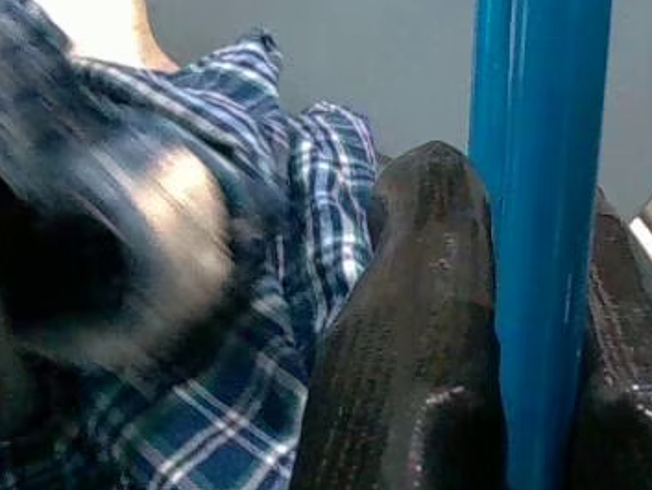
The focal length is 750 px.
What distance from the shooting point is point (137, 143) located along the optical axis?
0.184 meters

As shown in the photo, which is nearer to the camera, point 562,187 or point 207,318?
point 562,187

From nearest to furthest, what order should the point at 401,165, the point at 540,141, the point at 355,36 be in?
1. the point at 540,141
2. the point at 401,165
3. the point at 355,36

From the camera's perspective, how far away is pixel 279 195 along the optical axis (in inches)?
8.37

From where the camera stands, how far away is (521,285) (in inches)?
2.35

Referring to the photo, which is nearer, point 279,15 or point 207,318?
point 207,318

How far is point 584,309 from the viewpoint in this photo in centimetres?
6.1

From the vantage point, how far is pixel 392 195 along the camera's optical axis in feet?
0.270

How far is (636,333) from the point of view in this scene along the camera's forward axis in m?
0.061

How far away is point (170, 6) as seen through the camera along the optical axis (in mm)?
498

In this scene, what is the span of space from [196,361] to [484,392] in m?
0.137

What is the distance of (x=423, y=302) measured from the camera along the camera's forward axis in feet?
0.210

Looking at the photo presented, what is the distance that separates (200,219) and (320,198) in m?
0.045

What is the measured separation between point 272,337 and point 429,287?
13.1 cm

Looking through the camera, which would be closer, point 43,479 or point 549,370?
point 549,370

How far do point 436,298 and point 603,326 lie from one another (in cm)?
1.4

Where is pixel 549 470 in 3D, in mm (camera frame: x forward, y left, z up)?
(62, -18, -18)

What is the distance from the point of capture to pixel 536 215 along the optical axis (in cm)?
5.8

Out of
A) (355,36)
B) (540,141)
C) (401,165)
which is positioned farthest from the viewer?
(355,36)

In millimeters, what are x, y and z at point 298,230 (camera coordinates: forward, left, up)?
(213, 7, 4)

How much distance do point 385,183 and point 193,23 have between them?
44.0 cm

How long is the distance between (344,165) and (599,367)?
0.193m

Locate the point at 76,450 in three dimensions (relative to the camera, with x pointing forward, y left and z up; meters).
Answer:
(0.199, 0.060, -0.049)
